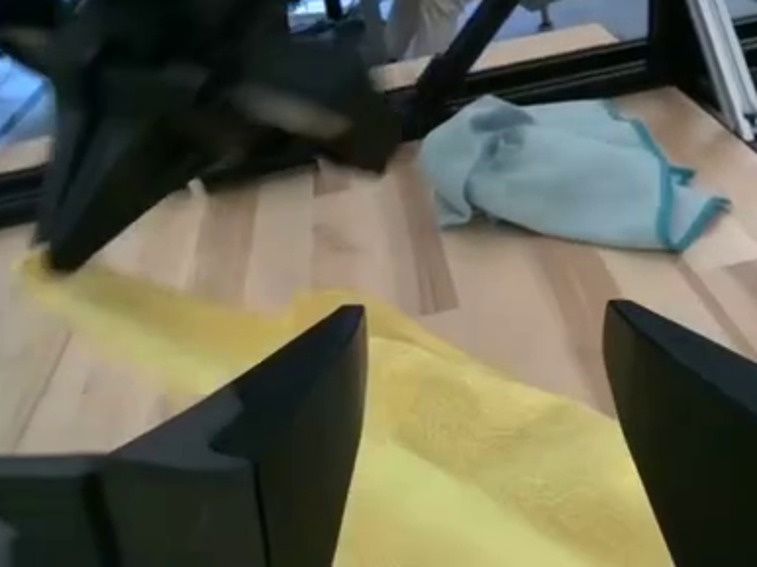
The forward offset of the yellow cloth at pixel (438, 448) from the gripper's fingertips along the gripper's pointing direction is 6 in.
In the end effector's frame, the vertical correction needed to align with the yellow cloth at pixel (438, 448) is 6 in down.
